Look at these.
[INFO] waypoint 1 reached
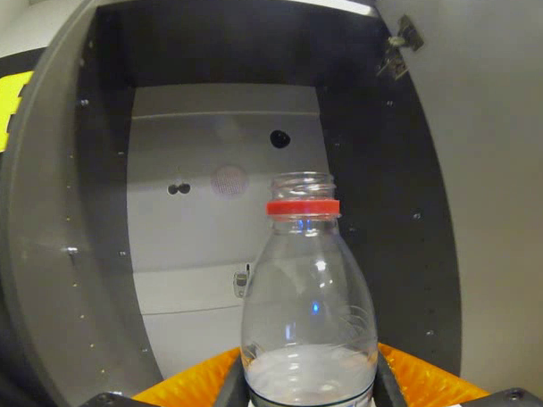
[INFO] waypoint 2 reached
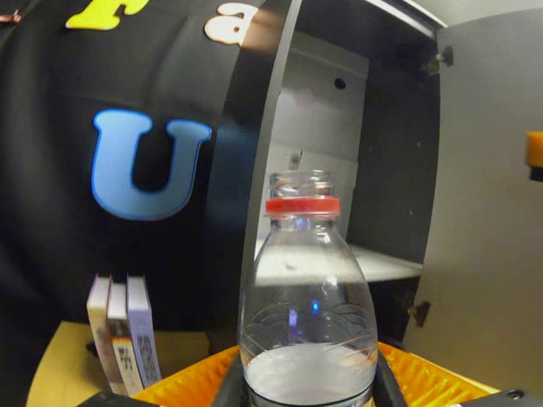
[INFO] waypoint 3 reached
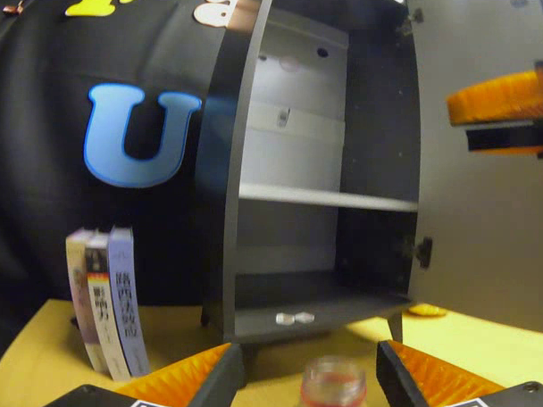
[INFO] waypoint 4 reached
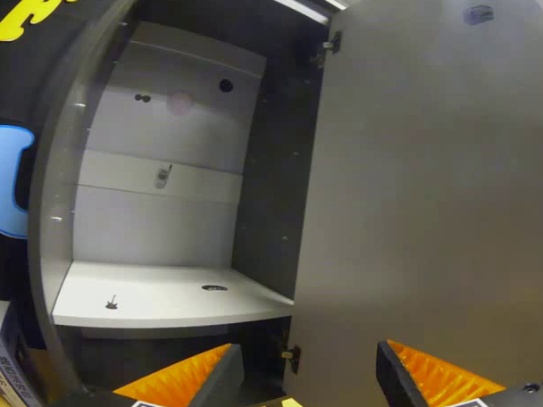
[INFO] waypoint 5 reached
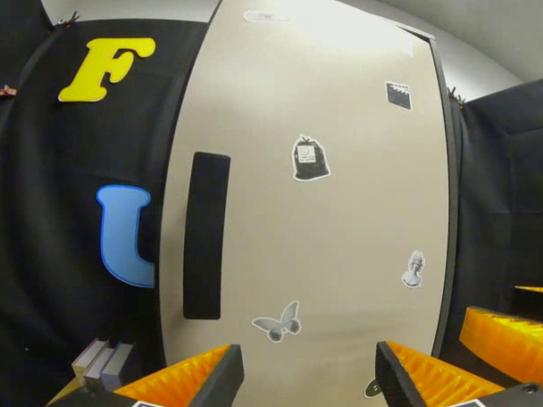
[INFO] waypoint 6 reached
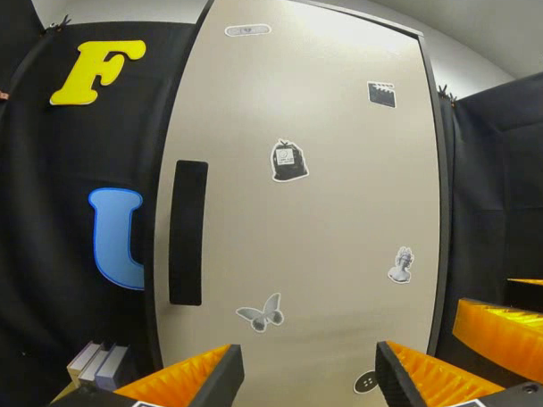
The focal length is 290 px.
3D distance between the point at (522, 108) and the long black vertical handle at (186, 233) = 1371 millimeters
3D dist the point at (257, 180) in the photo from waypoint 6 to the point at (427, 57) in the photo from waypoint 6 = 386 millimeters
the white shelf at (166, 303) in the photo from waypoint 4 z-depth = 371 millimeters
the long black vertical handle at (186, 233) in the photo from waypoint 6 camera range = 296 millimeters
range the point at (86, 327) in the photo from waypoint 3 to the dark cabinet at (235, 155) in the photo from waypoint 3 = 385 millimeters
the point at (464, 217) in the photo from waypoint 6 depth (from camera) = 1081 millimeters
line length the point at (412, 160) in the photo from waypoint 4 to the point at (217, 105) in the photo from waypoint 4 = 501 millimeters
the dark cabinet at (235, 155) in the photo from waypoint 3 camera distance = 331 millimeters
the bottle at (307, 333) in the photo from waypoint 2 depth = 89 millimeters
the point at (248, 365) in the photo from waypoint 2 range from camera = 96 millimeters
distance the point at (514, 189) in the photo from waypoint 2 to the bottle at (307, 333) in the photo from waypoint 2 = 435 millimeters
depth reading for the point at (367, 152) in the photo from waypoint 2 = 716 millimeters
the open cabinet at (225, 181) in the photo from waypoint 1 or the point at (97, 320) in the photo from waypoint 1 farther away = the open cabinet at (225, 181) in the photo from waypoint 1
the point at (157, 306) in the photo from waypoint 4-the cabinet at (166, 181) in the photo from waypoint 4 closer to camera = the point at (157, 306) in the photo from waypoint 4
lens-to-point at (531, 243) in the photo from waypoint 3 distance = 278 millimeters
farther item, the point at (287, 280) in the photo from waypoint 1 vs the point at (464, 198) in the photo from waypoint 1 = the point at (464, 198) in the photo from waypoint 1
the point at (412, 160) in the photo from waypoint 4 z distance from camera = 284 millimeters
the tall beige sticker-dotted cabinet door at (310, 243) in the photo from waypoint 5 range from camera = 317 millimeters
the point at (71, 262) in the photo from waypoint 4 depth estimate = 466 millimeters
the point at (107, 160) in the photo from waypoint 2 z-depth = 647 millimeters
